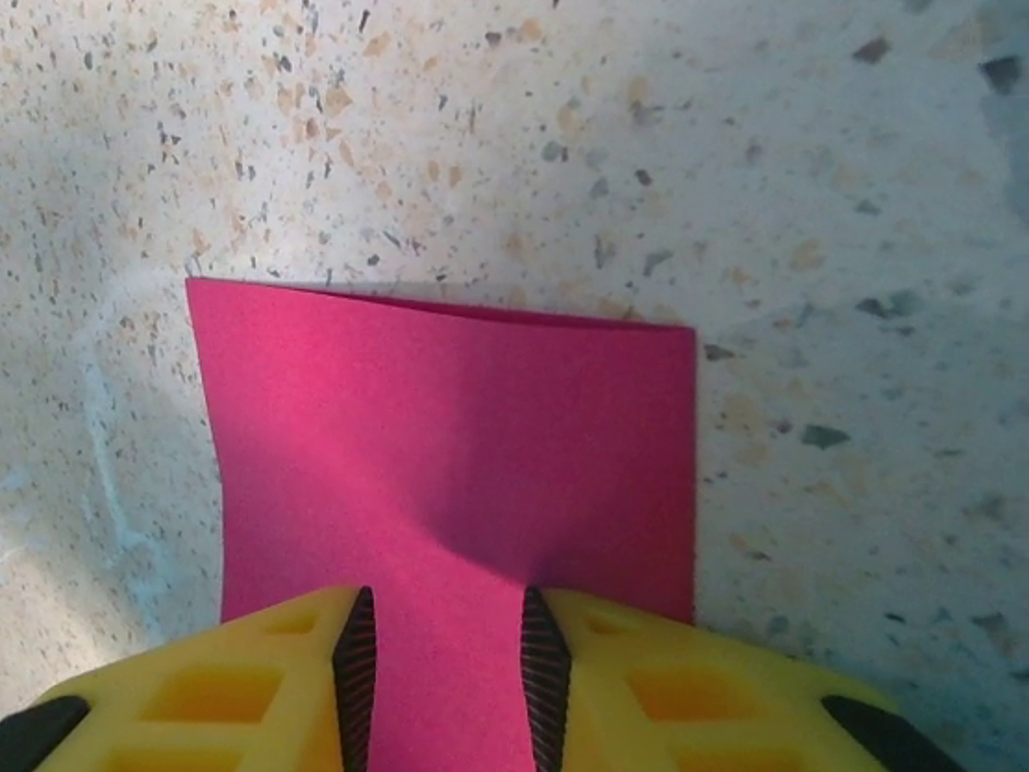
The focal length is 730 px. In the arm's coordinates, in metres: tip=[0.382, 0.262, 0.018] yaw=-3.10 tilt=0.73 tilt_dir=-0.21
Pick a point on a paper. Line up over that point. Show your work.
Paper: pixel (443, 456)
Where the gripper would land: (485, 594)
Gap right in the image: about -0.006 m
Gap up in the image: about 0.018 m
Image right, in the arm's axes = (cos(yaw), sin(yaw)) = (cos(-3.10), sin(-3.10)) = (-0.999, -0.042)
Image up, in the arm's axes = (-sin(yaw), cos(yaw)) = (0.042, -0.999)
Move = gap right * image right + gap up * image up = -0.006 * (-0.999, -0.042) + 0.018 * (0.042, -0.999) = (0.007, -0.018) m
Target = tip + move = (0.382, 0.262) + (0.007, -0.018) = (0.389, 0.244) m
Length of the move = sqrt(0.007^2 + (-0.018)^2) = 0.019 m
Lined up before the move (within 0.02 m)? 0.019 < 0.02, so yes
